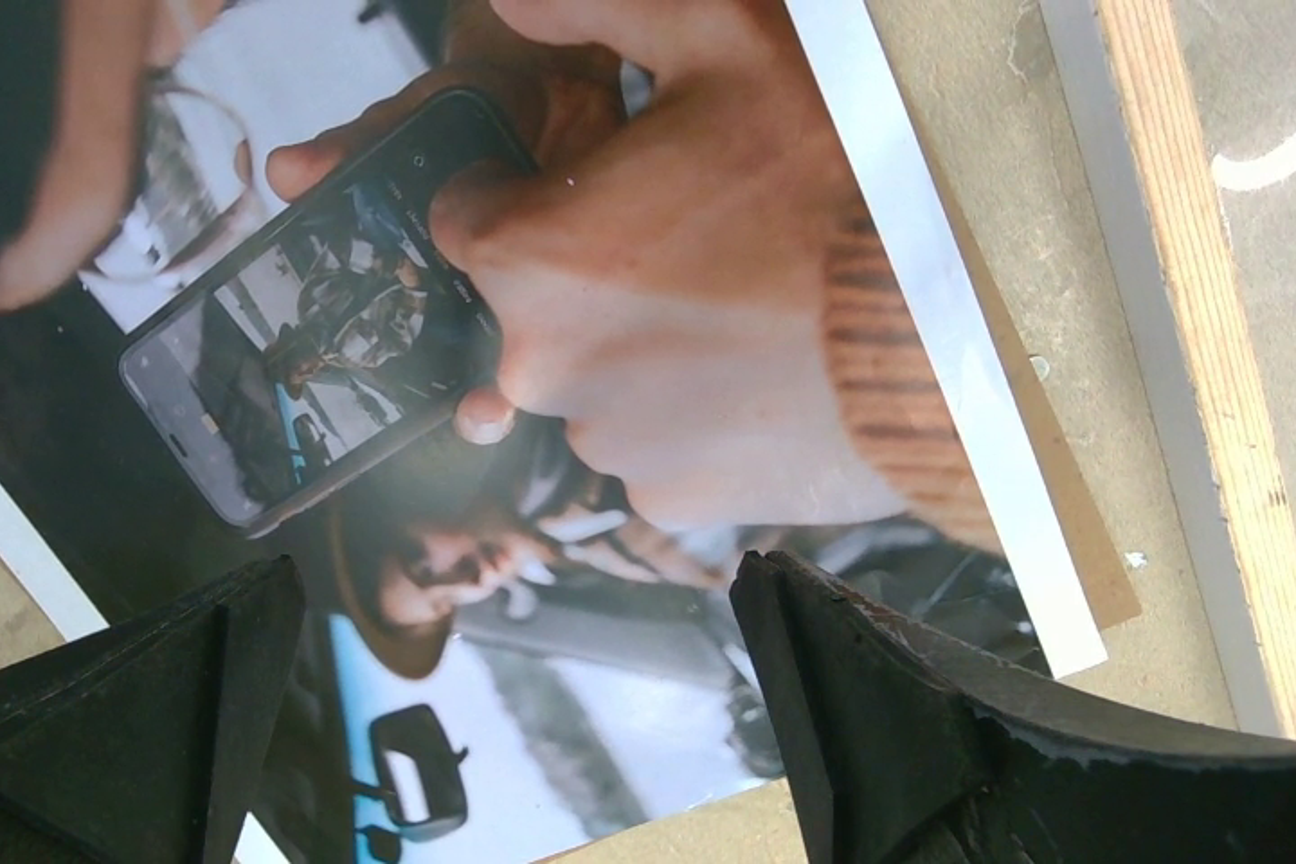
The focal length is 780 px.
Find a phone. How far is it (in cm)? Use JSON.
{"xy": [317, 350], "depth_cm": 21.7}
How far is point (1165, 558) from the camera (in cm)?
22.1
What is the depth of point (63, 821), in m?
0.08
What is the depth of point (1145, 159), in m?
0.19
